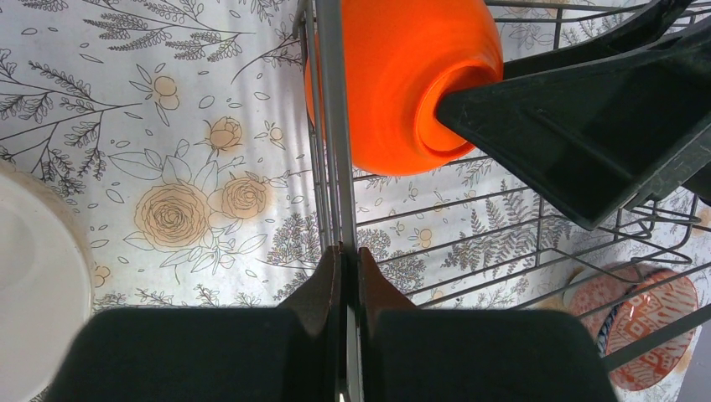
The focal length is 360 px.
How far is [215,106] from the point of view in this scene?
7.98 inches

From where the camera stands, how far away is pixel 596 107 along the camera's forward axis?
0.133m

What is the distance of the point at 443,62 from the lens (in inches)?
5.86

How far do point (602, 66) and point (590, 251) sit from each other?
1.023ft

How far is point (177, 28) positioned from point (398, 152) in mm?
133

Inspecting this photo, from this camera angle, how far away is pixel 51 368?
0.477ft

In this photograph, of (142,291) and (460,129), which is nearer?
(460,129)

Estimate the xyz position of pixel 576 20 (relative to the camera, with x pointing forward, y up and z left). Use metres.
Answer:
(0.296, 0.153, -0.182)

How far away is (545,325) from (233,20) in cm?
21.5

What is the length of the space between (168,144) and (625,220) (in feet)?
1.481

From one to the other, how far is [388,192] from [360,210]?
25 millimetres

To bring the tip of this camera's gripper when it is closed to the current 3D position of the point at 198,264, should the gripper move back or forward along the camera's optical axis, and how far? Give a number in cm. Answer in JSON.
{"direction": "forward", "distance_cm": 7.1}

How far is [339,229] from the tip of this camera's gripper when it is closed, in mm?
25

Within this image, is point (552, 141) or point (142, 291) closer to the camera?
point (552, 141)

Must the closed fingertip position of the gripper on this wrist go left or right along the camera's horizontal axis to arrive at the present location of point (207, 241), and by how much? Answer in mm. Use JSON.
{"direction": "left", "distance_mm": 89}

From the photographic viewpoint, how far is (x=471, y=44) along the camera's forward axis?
0.152 m

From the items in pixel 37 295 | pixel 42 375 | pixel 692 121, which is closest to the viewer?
pixel 692 121

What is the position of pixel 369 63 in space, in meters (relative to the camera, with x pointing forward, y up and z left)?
(0.153, 0.061, -0.005)

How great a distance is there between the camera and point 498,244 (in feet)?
1.056

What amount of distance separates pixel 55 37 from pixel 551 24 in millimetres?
327

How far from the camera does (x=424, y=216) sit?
0.281m

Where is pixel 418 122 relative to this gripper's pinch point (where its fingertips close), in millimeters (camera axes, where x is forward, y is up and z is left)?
(9, 55, -29)

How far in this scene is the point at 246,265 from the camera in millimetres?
232

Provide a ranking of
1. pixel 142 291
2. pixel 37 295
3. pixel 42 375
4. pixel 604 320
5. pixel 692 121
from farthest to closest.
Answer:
pixel 604 320 > pixel 142 291 > pixel 37 295 > pixel 42 375 > pixel 692 121

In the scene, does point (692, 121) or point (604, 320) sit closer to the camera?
point (692, 121)

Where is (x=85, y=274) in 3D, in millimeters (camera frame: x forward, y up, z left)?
(140, -27, 107)

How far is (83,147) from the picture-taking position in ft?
0.598
